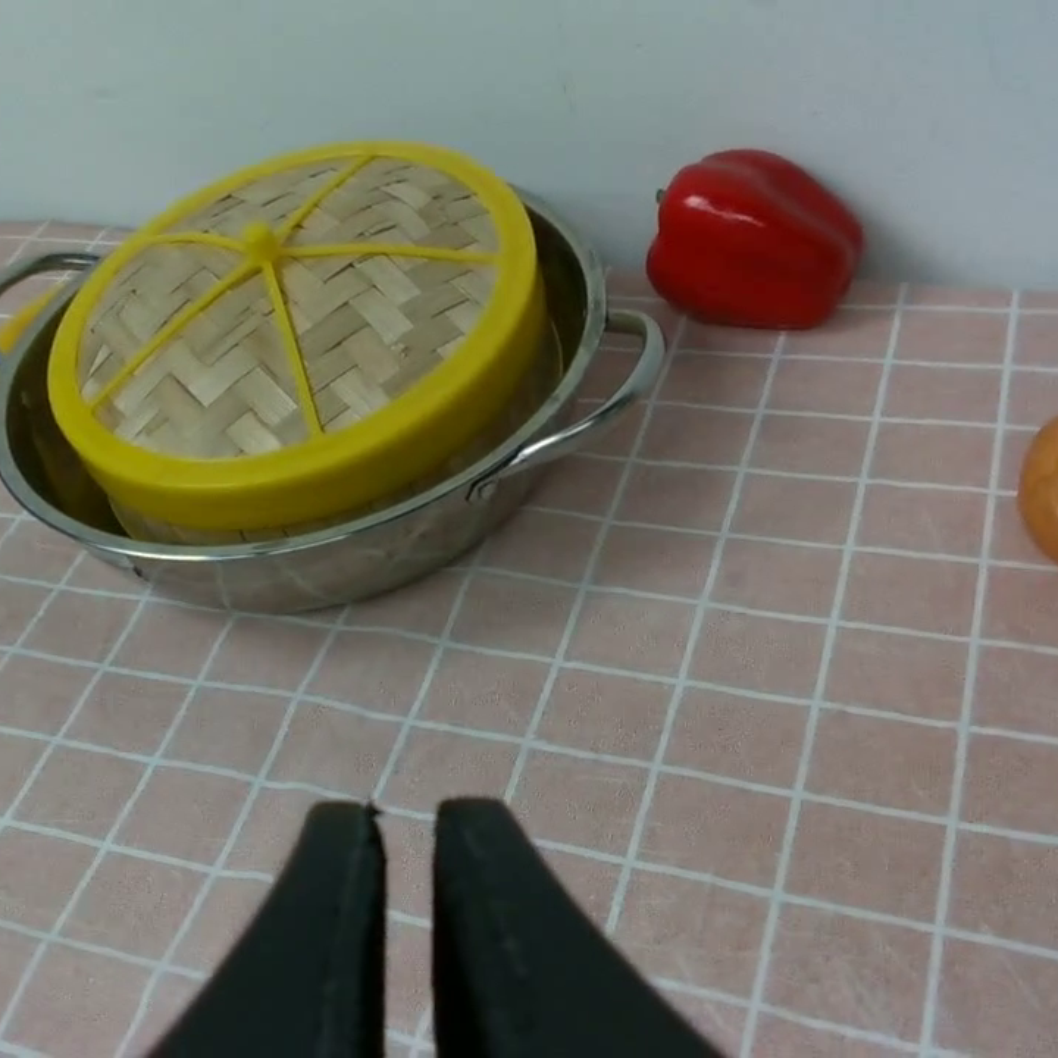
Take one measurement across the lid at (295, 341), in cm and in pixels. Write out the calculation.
Actual span ≈ 21.1 cm
Edge pixels: (69, 440), (533, 237)
Span in the image = √((533 − 69)² + (440 − 237)²) = 506 px
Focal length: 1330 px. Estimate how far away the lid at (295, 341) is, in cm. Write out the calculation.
Distance = focal length × actual span / span in the image = 1330 × 21.1 / 506 = 55.5 cm
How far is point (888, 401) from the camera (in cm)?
57.9
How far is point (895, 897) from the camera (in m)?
0.420
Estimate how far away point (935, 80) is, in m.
0.572
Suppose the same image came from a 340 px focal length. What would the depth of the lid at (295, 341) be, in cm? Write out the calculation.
Distance = focal length × actual span / span in the image = 340 × 21.1 / 506 = 14.2 cm
